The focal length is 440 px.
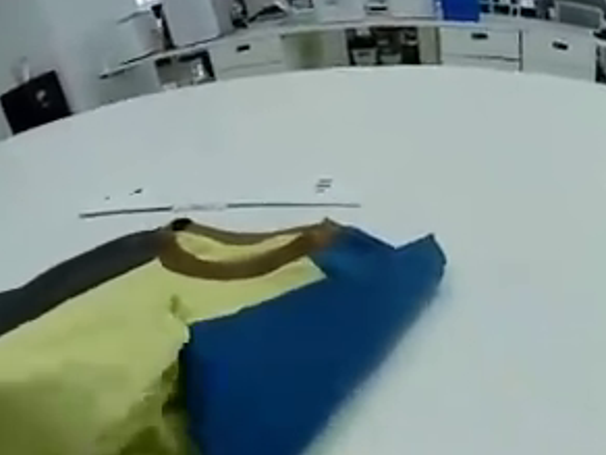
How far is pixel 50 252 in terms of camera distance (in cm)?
36.8

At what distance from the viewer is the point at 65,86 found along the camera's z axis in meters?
2.35

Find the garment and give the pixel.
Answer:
(250,356)

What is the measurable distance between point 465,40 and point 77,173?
1.87 m

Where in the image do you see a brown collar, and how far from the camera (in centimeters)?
(237, 242), 31.1 centimeters

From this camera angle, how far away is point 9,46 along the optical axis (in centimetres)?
224.6

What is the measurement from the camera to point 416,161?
1.348ft

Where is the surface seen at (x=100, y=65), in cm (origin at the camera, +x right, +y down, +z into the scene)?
(-128.1, -114.9, 256.3)

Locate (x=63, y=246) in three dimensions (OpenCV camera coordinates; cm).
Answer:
(-22.7, 0.9, 37.3)

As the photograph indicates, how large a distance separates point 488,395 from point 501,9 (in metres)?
6.30

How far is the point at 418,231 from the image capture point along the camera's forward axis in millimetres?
303

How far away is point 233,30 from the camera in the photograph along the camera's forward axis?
2.44m

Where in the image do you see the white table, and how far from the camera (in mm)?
(602, 335), 196 mm

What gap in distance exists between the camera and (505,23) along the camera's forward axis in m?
1.94

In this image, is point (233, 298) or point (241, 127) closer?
point (233, 298)

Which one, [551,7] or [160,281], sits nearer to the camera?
[160,281]

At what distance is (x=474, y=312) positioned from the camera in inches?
8.89

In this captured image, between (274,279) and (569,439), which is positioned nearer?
(569,439)

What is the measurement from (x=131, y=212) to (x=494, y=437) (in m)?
0.36

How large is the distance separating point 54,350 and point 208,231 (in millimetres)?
144

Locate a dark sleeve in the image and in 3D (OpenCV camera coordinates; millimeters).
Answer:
(11, 314), at (-220, 56, 273)
